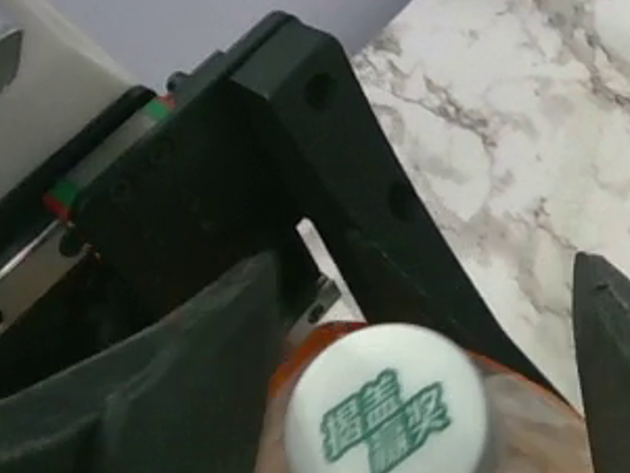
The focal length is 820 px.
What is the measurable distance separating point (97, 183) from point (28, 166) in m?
0.014

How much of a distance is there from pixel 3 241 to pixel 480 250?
40.6cm

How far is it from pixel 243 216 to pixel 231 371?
0.070 m

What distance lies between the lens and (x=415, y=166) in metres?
0.598

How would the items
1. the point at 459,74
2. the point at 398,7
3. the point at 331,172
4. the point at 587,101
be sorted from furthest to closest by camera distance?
the point at 398,7 > the point at 459,74 > the point at 587,101 > the point at 331,172

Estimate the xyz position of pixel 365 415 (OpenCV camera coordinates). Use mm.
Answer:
(7, 25, 120)

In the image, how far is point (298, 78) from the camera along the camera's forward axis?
162mm

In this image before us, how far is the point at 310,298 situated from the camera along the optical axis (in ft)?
0.732

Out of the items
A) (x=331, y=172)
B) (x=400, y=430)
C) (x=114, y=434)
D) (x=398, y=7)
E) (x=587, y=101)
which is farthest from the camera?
(x=398, y=7)

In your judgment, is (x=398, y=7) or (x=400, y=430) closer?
(x=400, y=430)

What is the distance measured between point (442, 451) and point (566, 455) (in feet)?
0.158

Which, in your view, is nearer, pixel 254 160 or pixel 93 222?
pixel 93 222

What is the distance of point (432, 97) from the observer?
24.34 inches

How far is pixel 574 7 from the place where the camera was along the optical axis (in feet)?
1.867

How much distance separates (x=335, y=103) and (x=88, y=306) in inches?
2.67

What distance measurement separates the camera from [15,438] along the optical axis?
0.261 feet

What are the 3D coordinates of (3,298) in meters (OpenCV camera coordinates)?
(-0.055, 0.011, 0.159)

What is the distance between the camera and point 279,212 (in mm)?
193

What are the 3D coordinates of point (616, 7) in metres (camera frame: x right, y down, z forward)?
(0.211, -0.162, 0.545)

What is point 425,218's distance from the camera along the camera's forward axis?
7.27 inches

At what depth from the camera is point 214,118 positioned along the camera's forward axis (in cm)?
16.8

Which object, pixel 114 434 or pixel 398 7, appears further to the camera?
pixel 398 7

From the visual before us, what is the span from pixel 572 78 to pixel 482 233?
0.415 feet
